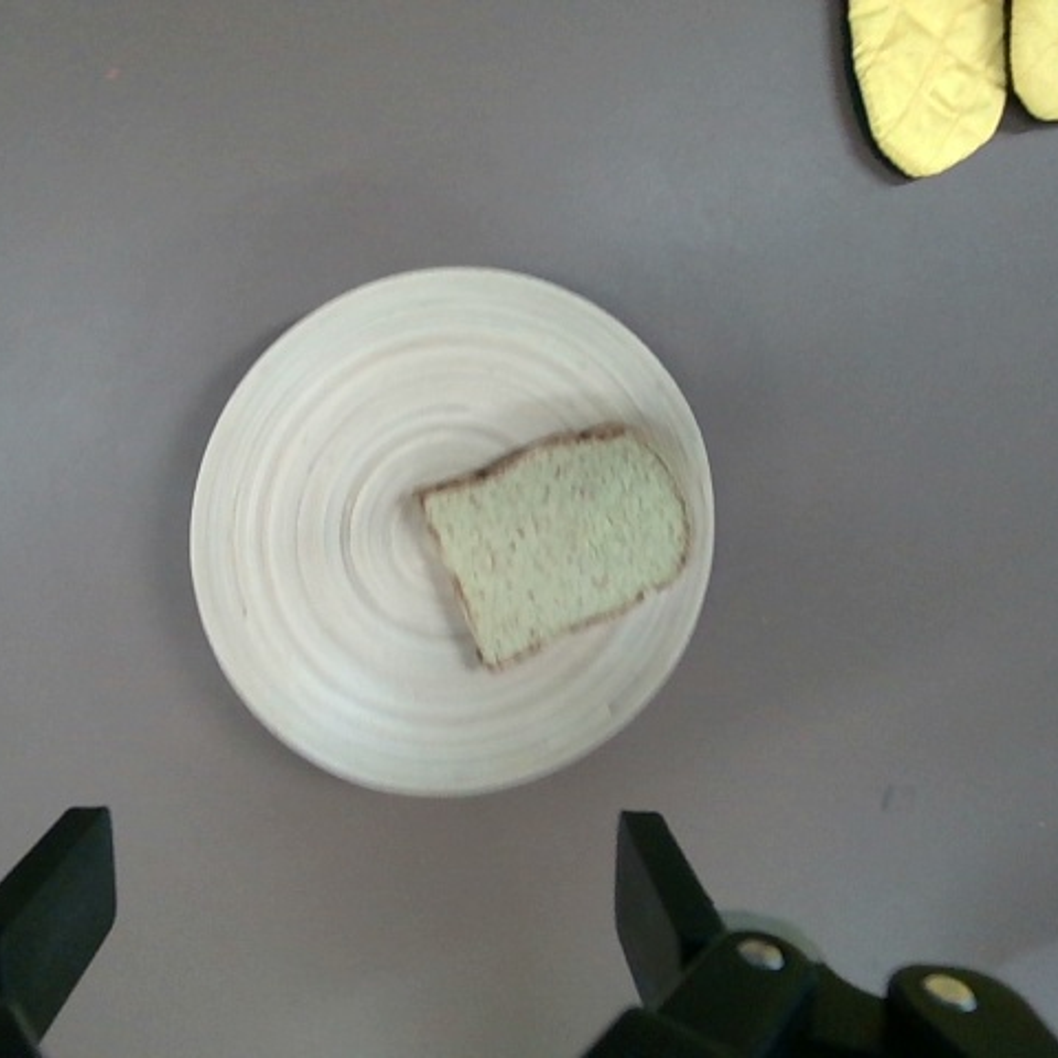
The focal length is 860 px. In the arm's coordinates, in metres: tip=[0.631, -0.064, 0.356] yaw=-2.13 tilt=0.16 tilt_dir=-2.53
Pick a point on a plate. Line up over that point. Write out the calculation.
Plate: pixel (311, 552)
Where the gripper would land: (313, 560)
Error right in the image ~ -0.001 m
Error up in the image ~ 0.005 m
Image right, in the arm's axes = (cos(yaw), sin(yaw)) = (cos(-2.13), sin(-2.13)) = (-0.531, -0.848)
Image up, in the arm's axes = (-sin(yaw), cos(yaw)) = (0.848, -0.531)
Move = error right * image right + error up * image up = -0.001 * (-0.531, -0.848) + 0.005 * (0.848, -0.531) = (0.005, -0.002) m
New position = tip + move = (0.631, -0.064) + (0.005, -0.002) = (0.636, -0.066) m
Distance to move = sqrt(0.005**2 + (-0.002)**2) = 0.005 m
Lined up before the move (within 0.02 m)? 0.005 < 0.02, so yes
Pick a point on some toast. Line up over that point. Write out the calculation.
Toast: pixel (556, 543)
Where the gripper would land: (313, 560)
Error right in the image ~ 0.141 m
Error up in the image ~ 0.007 m
Image right, in the arm's axes = (cos(yaw), sin(yaw)) = (cos(-2.13), sin(-2.13)) = (-0.531, -0.848)
Image up, in the arm's axes = (-sin(yaw), cos(yaw)) = (0.848, -0.531)
Move = error right * image right + error up * image up = 0.141 * (-0.531, -0.848) + 0.007 * (0.848, -0.531) = (-0.069, -0.123) m
New position = tip + move = (0.631, -0.064) + (-0.069, -0.123) = (0.562, -0.187) m
Distance to move = sqrt((-0.069)**2 + (-0.123)**2) = 0.141 m
Lined up before the move (within 0.02 m)? 0.141 >= 0.02, so no
